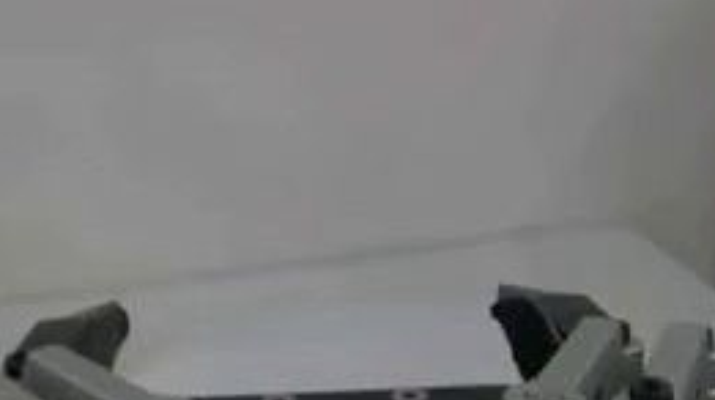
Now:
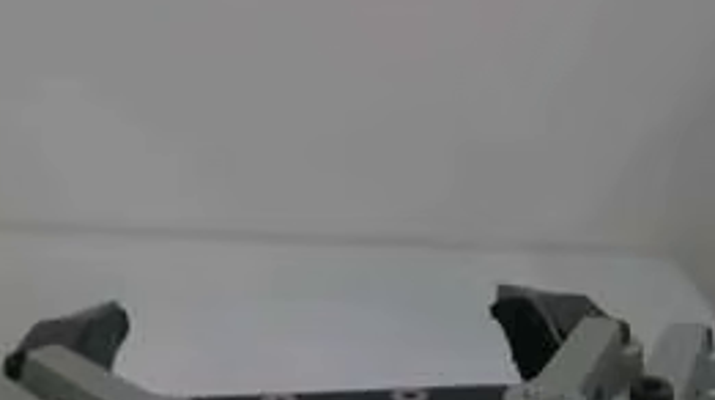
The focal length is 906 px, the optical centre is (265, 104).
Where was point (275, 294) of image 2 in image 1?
[298, 309]
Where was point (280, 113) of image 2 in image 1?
[270, 150]
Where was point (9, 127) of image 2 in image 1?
[20, 201]
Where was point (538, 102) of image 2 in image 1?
[493, 105]
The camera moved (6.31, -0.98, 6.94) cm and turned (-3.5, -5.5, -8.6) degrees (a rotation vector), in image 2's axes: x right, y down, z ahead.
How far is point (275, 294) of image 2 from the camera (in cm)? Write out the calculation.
Match in image 1: (298, 309)
Lens distortion: small
Corrected for the turn = (298, 309) rotated by (3.5, 5.5, 8.6) degrees = (358, 262)
Disparity in x = 358 − 275 = 83 px
Pixels from centre = 358 − 265 = 93 px
Depth = (focal length × move right − pixels from centre × move ahead) / disparity = (906 × 6.31 − 93 × 6.94) / 83 = (5716.86 − 645.42) / 83 = 5071.44 / 83 = 61.1 cm
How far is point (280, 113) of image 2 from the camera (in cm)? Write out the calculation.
Match in image 1: (270, 150)
Lens distortion: small
Corrected for the turn = (270, 150) rotated by (3.5, 5.5, 8.6) degrees = (354, 102)
Disparity in x = 354 − 280 = 74 px
Pixels from centre = 354 − 265 = 89 px
Depth = (focal length × move right − pixels from centre × move ahead) / disparity = (906 × 6.31 − 89 × 6.94) / 74 = (5716.86 − 617.66) / 74 = 5099.2 / 74 = 68.9 cm
